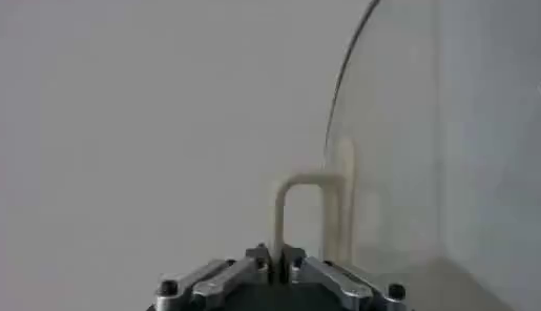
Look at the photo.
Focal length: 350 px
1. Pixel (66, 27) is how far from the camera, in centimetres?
The camera is 53.6 centimetres from pixel (66, 27).
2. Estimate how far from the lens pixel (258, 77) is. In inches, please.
About 21.6 inches.
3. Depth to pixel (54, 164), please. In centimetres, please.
Close to 57.5 centimetres.
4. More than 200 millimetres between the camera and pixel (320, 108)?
Yes.
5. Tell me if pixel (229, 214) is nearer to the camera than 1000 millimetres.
Yes.
